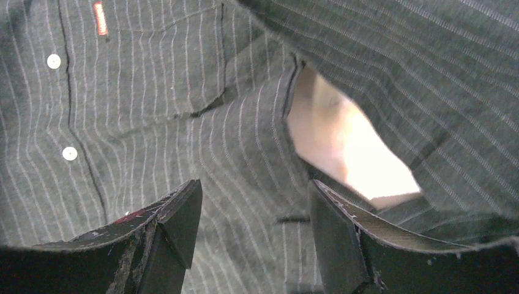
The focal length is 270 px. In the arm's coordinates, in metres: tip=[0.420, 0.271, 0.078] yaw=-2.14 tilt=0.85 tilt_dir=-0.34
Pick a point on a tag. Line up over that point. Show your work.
Tag: pixel (101, 30)
Going straight down, the gripper lands at: (266, 176)
Offset right in the image: about -0.153 m
Offset up in the image: about 0.120 m
Image right, in the arm's axes = (cos(yaw), sin(yaw)) = (cos(-2.14), sin(-2.14)) = (-0.539, -0.842)
Image up, in the arm's axes = (-sin(yaw), cos(yaw)) = (0.842, -0.539)
Move = offset right * image right + offset up * image up = -0.153 * (-0.539, -0.842) + 0.120 * (0.842, -0.539) = (0.184, 0.064) m
New position = tip + move = (0.420, 0.271) + (0.184, 0.064) = (0.604, 0.335) m
Distance to move = sqrt(0.184^2 + 0.064^2) = 0.195 m
Lined up before the move (within 0.02 m)? 0.195 >= 0.02, so no
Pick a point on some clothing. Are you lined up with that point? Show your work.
Clothing: pixel (163, 97)
Going straight down, the gripper lands at: (266, 176)
Offset right in the image: about -0.094 m
Offset up in the image: about 0.060 m
Image right, in the arm's axes = (cos(yaw), sin(yaw)) = (cos(-2.14), sin(-2.14)) = (-0.539, -0.842)
Image up, in the arm's axes = (-sin(yaw), cos(yaw)) = (0.842, -0.539)
Move = offset right * image right + offset up * image up = -0.094 * (-0.539, -0.842) + 0.060 * (0.842, -0.539) = (0.101, 0.047) m
New position = tip + move = (0.420, 0.271) + (0.101, 0.047) = (0.521, 0.318) m
Distance to move = sqrt(0.101^2 + 0.047^2) = 0.111 m
Lined up (within 0.02 m)? 0.111 >= 0.02, so no
